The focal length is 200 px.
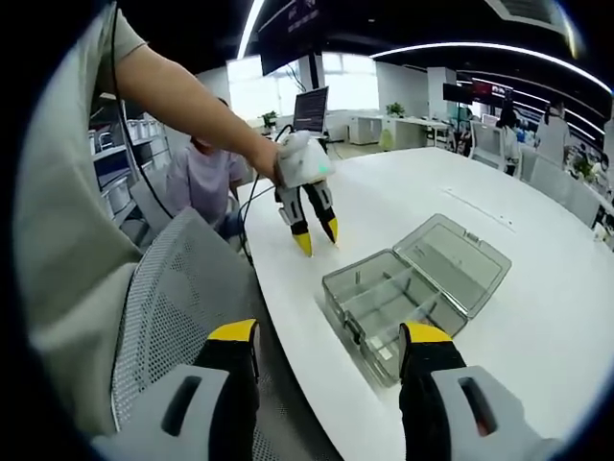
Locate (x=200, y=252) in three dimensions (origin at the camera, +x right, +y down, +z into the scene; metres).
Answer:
(-0.174, 0.026, 0.252)

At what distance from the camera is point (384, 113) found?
4.398 metres

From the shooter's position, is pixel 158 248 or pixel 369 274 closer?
pixel 158 248

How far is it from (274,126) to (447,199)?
272.6 cm

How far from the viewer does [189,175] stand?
72.9cm

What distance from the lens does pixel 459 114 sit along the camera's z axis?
9.051 feet

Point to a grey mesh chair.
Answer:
(183,279)

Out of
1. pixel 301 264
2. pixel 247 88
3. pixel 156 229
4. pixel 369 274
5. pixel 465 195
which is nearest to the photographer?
pixel 369 274

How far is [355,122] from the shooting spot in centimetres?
416.5

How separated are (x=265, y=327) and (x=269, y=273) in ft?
0.348

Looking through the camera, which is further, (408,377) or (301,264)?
(301,264)

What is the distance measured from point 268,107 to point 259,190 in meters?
3.839

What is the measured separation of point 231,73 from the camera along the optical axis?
9.286 feet

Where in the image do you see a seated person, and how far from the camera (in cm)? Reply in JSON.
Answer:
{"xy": [197, 178], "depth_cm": 75.3}

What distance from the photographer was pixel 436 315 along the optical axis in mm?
224

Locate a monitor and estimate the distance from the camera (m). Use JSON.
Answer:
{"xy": [312, 109], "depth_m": 0.851}

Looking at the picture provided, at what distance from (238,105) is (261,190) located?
3.866m

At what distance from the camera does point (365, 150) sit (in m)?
3.972

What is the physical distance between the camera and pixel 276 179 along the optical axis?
1.006 ft

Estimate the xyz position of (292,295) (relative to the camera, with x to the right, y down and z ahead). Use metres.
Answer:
(-0.047, 0.095, 0.302)
